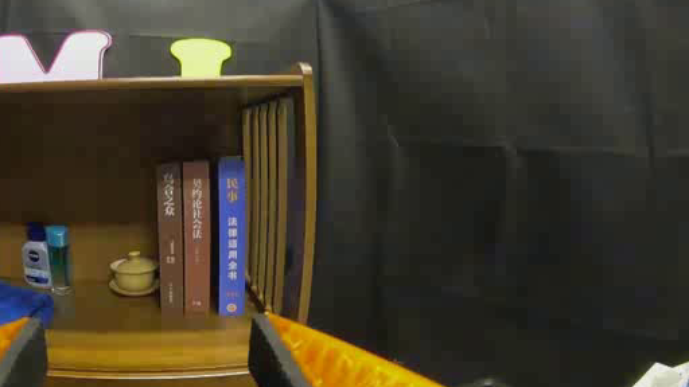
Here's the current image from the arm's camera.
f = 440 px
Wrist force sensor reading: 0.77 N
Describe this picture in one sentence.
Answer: A wooden shelf holds books, two small bottles and a lidded cup, with black cloth hanging behind it and orange gripper fingers at the bottom edge.
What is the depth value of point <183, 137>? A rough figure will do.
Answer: 740 mm
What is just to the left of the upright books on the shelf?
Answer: A small lidded cup on a saucer
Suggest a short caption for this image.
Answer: Wooden shelf against black cloth
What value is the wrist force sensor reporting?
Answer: The wrist force sensor reads 0.77 N.
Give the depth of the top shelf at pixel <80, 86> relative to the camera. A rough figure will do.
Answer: 377 mm
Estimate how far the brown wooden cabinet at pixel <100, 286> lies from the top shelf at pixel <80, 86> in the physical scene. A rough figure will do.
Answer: 467 mm
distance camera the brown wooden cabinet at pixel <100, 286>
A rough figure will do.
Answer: 675 mm
